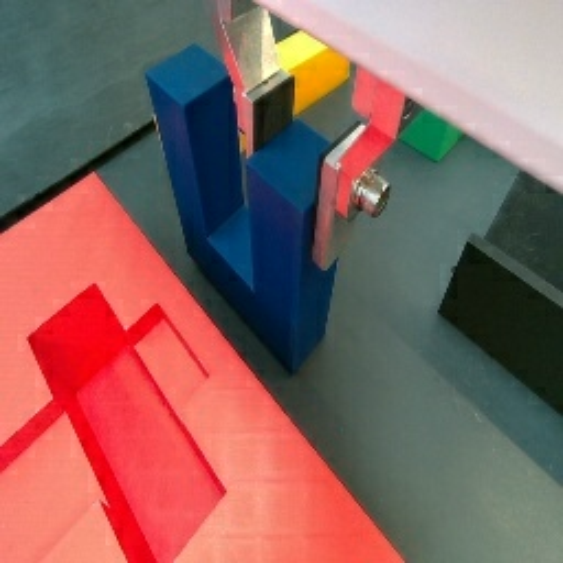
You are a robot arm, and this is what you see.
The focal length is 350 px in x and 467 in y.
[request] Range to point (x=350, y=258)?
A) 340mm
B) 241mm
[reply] B
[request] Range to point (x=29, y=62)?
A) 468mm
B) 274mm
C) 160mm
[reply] B
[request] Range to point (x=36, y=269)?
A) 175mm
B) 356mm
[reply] A
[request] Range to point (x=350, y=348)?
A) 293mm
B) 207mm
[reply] B
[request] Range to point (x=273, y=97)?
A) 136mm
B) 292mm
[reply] A
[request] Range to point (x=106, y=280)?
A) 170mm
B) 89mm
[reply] A
